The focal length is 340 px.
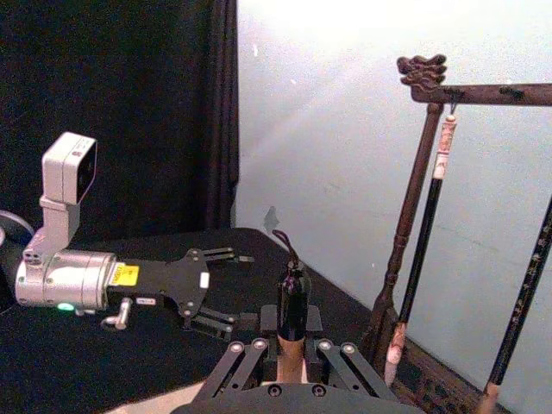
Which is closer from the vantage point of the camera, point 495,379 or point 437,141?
point 495,379

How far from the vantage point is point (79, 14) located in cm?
72.7

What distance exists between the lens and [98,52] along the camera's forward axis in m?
0.765

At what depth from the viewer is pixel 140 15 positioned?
795mm

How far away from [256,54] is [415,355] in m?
0.757

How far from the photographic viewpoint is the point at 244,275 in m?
0.654

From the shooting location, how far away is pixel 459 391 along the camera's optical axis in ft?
0.899

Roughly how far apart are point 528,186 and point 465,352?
0.225 m

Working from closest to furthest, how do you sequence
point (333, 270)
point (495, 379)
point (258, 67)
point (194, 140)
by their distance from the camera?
point (495, 379)
point (333, 270)
point (258, 67)
point (194, 140)

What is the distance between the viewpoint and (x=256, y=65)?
2.766 ft

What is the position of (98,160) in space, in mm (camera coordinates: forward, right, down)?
(819, -425, -113)

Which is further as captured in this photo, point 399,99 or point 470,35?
point 399,99

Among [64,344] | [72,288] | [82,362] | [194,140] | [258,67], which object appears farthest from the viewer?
[194,140]

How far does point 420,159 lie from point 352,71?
0.334 metres

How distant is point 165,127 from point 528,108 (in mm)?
780

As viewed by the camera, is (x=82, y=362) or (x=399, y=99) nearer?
(x=82, y=362)

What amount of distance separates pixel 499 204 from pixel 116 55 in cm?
82.3

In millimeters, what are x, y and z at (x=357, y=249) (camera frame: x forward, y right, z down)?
(596, 146, 75)

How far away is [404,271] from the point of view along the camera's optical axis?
51.4cm

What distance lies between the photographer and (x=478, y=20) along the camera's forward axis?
39.2 centimetres

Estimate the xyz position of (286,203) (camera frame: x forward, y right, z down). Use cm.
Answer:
(78.1, 2.9, -1.0)

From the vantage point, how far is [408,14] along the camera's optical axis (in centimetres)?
47.0

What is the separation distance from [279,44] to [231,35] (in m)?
0.222
